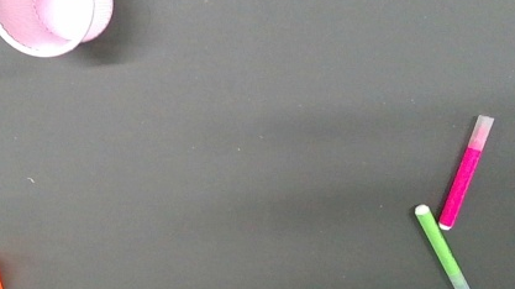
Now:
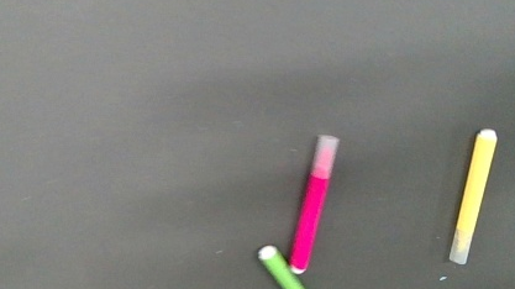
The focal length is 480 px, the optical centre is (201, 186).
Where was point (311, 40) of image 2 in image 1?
[482, 37]
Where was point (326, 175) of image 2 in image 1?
[480, 148]
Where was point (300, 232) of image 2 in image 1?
[452, 195]
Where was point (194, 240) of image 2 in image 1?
[363, 195]
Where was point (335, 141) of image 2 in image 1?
[491, 120]
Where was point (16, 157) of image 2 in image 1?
[237, 116]
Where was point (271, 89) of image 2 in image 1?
[443, 75]
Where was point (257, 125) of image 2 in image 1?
[428, 103]
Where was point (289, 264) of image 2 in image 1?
[438, 223]
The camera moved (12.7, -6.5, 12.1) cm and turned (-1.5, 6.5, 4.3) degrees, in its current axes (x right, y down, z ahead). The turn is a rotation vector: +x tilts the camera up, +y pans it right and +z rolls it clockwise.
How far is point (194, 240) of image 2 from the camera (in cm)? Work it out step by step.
In image 1: (363, 195)
Lens distortion: small
With the camera's turn undone = (363, 195) rotated by (1.5, -6.5, -4.3) degrees = (304, 173)
Disparity in x = 304 − 194 = 110 px
Pixels from centre = 304 − 201 = 103 px
Depth = (focal length × move right − pixels from centre × move ahead) ÷ disparity = (480 × 12.7 − 103 × 12.1) ÷ 110 = (6096 − 1246.3) ÷ 110 = 4849.7 ÷ 110 = 44.1 cm
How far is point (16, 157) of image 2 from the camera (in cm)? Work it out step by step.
In image 1: (237, 116)
Lens distortion: small
With the camera's turn undone = (237, 116) rotated by (1.5, -6.5, -4.3) degrees = (177, 103)
Disparity in x = 177 − 16 = 161 px
Pixels from centre = 177 − 201 = -24 px
Depth = (focal length × move right − pixels from centre × move ahead) ÷ disparity = (480 × 12.7 − (-24) × 12.1) ÷ 161 = (6096 − (-290.4)) ÷ 161 = 6386.4 ÷ 161 = 39.7 cm
